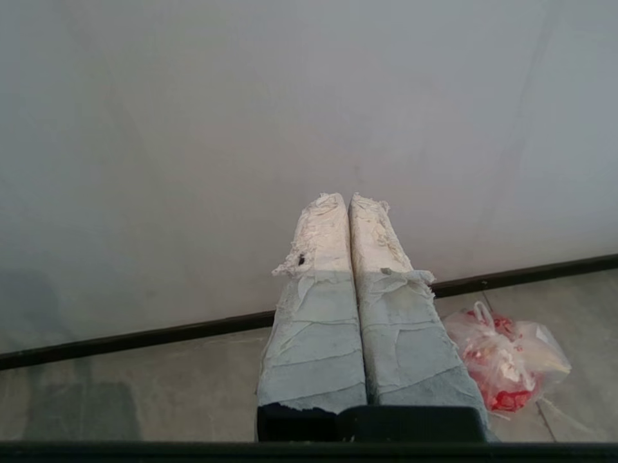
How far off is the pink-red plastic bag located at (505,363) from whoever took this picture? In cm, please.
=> Its depth is about 70.4 centimetres.
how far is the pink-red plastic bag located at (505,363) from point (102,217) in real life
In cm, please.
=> I'd say 69.5 centimetres.
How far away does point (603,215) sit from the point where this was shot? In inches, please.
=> Roughly 31.5 inches from the viewpoint.
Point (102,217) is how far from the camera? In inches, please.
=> It's roughly 24.8 inches from the lens.
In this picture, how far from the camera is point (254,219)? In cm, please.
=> Looks like 67.8 centimetres.
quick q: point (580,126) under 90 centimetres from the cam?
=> yes
